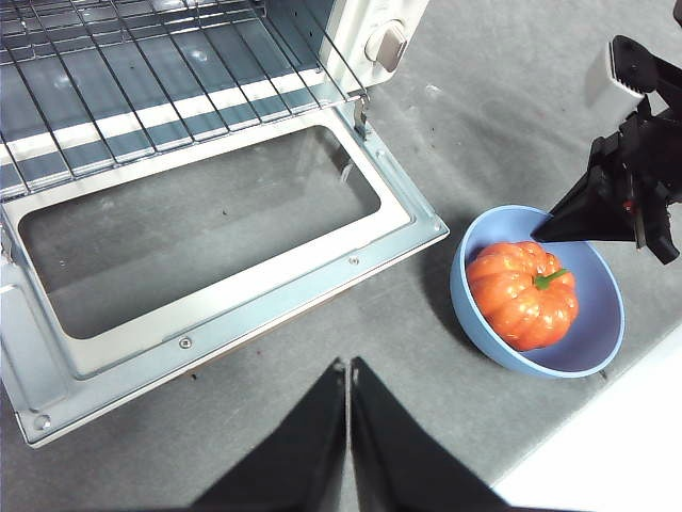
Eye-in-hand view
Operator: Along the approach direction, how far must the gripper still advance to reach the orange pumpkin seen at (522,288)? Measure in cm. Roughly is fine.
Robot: about 21cm
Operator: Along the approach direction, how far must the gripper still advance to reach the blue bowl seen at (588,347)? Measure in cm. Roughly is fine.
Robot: about 21cm
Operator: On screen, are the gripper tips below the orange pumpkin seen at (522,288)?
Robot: yes
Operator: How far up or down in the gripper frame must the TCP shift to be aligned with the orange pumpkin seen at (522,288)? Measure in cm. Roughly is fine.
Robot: down by 7cm
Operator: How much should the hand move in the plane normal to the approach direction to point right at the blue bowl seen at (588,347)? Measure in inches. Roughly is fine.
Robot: right by 7in, down by 5in
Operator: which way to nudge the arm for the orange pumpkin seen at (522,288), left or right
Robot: right
